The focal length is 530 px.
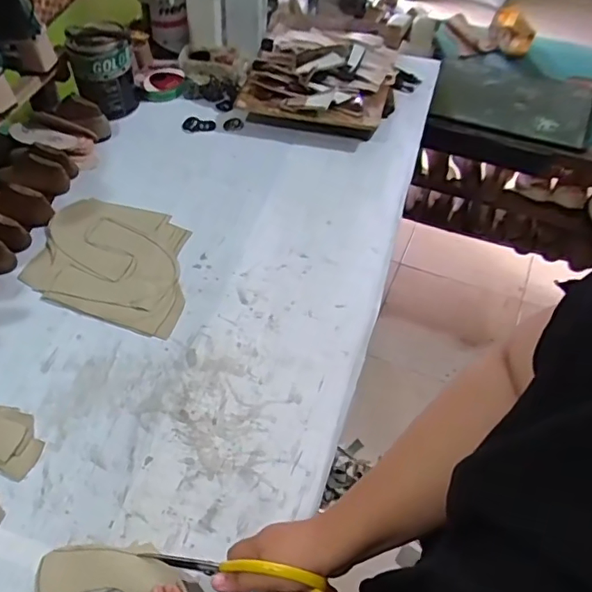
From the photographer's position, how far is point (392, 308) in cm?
180.3

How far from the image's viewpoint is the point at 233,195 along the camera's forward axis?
2.958 feet

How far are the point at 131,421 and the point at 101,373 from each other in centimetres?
8.6

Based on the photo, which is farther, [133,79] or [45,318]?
[133,79]

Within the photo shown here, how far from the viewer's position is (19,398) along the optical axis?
65.0 centimetres

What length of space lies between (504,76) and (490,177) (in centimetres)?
23.4

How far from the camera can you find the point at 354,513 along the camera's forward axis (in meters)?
0.468

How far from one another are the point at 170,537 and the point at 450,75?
1.324m

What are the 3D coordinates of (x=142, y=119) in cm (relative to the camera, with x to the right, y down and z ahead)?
(-30.5, -33.6, 105.5)

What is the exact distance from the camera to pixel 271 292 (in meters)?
0.785

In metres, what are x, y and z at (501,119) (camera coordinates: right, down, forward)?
(0.465, -0.398, 1.370)

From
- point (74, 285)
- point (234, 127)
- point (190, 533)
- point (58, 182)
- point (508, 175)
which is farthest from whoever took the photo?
point (508, 175)

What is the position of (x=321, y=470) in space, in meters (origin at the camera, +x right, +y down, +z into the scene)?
(0.028, 0.213, 0.621)

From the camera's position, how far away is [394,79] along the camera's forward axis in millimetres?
1101

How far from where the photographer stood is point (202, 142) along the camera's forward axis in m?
1.012

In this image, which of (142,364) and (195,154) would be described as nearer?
(142,364)

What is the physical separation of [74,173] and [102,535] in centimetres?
62.2

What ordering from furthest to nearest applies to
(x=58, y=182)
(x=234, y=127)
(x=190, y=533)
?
(x=234, y=127) → (x=58, y=182) → (x=190, y=533)

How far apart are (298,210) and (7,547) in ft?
2.107

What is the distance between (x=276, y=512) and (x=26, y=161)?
708 millimetres

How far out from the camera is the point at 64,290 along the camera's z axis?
765mm

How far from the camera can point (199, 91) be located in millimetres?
1092

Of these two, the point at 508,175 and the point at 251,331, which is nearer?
the point at 251,331
